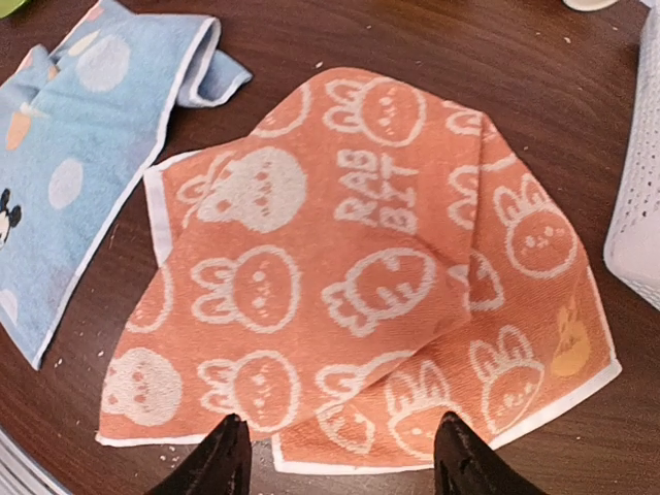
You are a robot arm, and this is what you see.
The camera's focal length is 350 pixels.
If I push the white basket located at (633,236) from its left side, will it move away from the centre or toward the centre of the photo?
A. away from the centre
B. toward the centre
A.
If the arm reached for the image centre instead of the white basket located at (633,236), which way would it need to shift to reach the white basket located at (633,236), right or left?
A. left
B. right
B.
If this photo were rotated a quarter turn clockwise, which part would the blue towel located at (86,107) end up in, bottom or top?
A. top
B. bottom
A.
